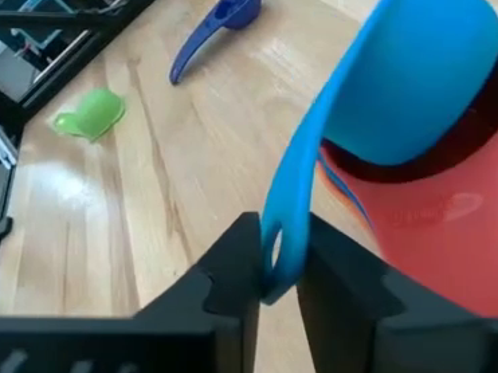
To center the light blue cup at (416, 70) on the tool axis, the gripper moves four centimetres right and four centimetres up.
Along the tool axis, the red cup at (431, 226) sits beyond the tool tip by two centimetres.
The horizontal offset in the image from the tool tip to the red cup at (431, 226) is five centimetres right.
